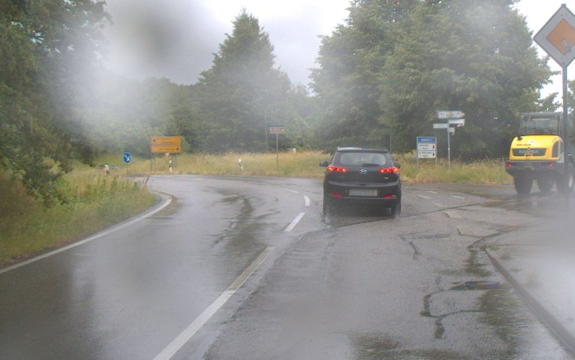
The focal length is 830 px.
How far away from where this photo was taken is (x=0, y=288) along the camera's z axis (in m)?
9.79

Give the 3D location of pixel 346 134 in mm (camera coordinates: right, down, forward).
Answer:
(3508, -2594, 49088)

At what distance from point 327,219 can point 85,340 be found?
1045 cm

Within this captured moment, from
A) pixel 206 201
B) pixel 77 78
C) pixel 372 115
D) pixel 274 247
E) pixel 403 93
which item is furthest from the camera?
pixel 372 115

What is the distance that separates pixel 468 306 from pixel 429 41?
33.6 metres

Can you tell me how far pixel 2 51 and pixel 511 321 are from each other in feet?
26.5

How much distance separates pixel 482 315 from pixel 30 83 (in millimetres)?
10280

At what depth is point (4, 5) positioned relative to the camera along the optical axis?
38.6 ft

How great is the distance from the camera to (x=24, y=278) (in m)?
10.4

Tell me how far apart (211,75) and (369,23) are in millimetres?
21685

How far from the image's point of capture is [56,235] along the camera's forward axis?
14.0 meters

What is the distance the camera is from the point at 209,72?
68686 mm

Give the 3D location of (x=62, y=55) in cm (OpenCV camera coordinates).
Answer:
(-481, -255, 1823)

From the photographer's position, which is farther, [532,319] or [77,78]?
[77,78]

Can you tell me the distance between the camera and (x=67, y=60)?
17329 mm

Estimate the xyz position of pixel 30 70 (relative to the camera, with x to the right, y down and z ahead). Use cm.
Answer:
(-441, -181, 1469)

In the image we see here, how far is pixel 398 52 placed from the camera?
42.1 metres

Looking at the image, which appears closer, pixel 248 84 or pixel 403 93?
pixel 403 93

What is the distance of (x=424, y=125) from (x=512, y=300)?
32947 millimetres

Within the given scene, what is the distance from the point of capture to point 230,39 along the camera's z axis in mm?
68937

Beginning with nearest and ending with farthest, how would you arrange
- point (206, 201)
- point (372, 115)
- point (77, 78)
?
point (77, 78)
point (206, 201)
point (372, 115)

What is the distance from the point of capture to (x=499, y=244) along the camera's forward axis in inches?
496

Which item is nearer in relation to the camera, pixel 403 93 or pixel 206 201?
pixel 206 201
